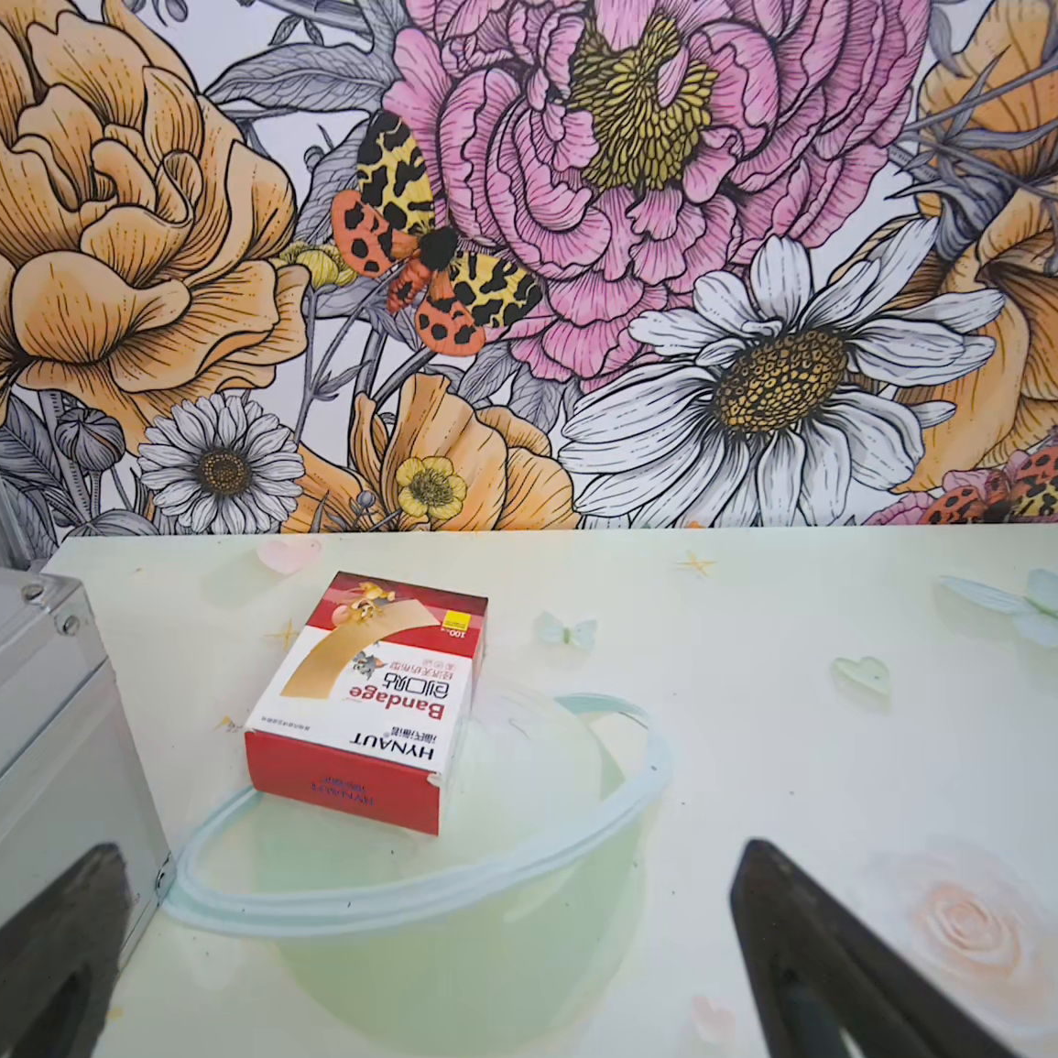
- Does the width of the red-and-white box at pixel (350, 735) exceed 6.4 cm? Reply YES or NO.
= YES
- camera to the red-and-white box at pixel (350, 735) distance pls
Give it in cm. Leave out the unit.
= 30.1
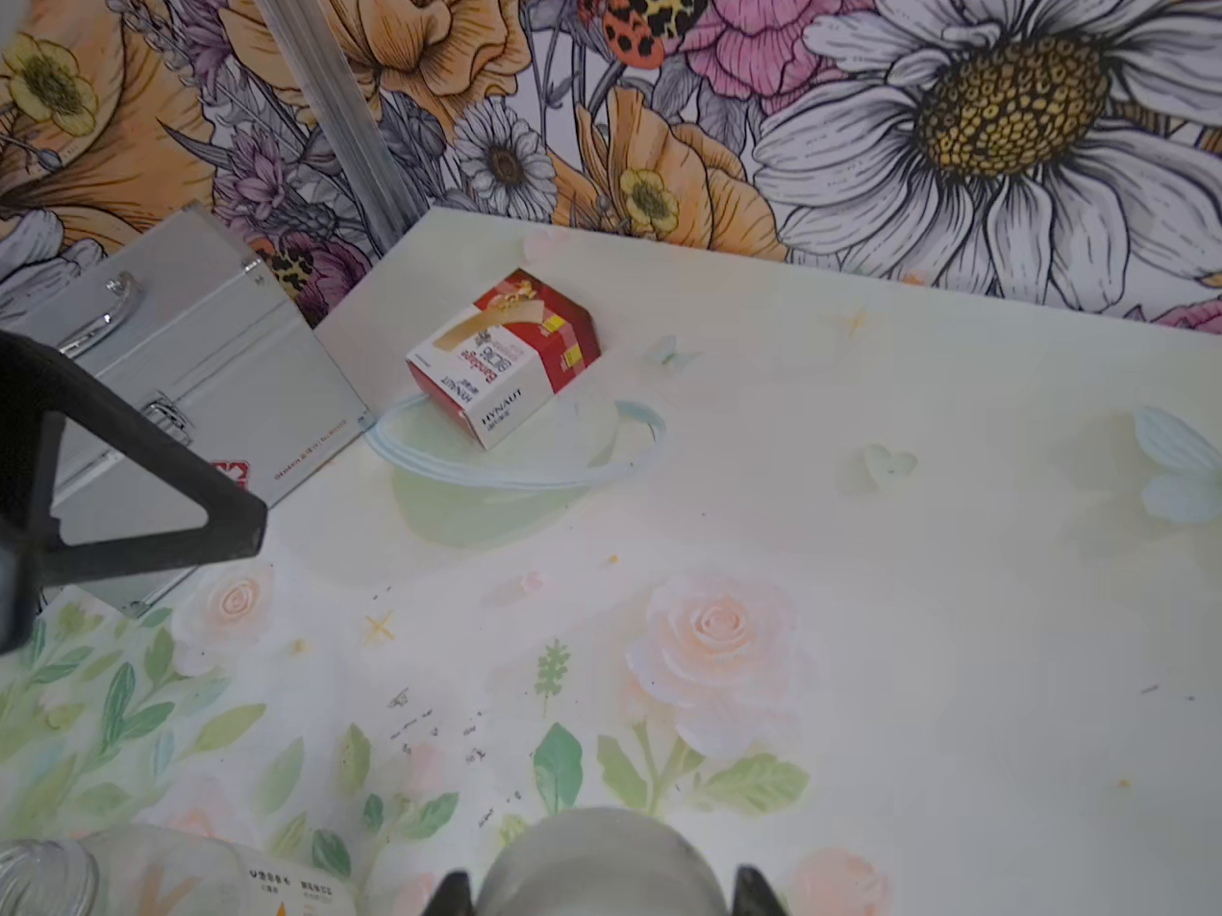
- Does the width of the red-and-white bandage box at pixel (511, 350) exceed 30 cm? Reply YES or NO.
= NO
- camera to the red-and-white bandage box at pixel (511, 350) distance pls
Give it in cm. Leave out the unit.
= 52.4
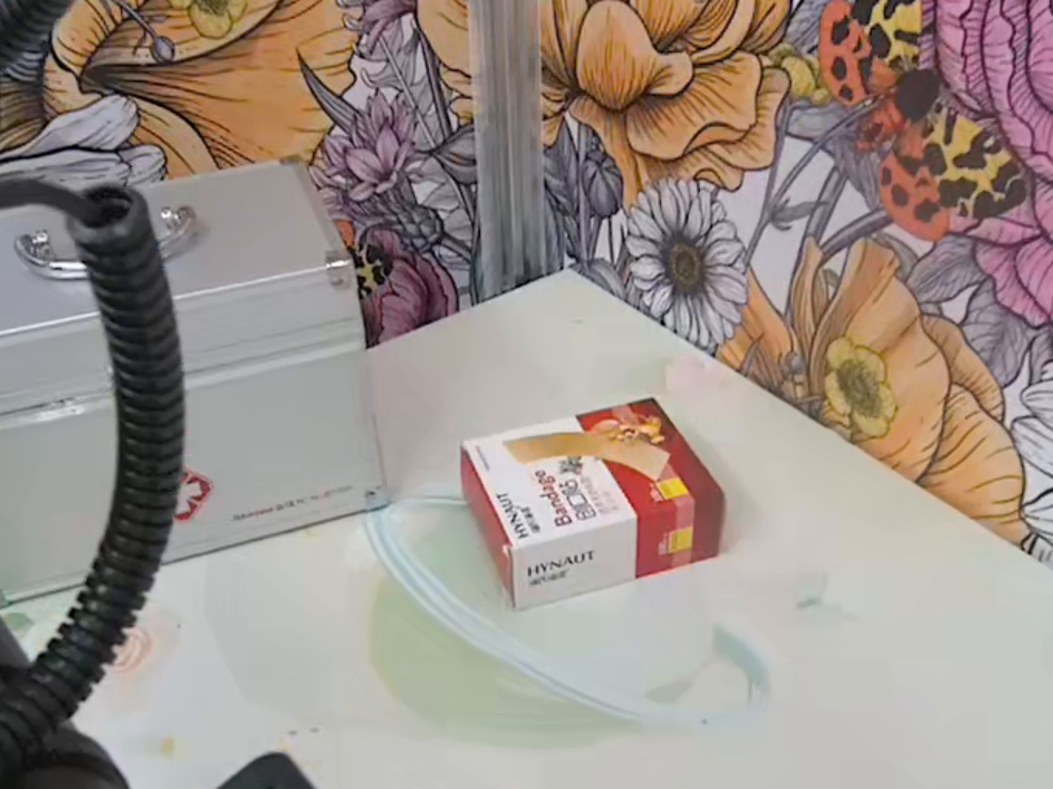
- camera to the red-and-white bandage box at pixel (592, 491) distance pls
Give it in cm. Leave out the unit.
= 60.3
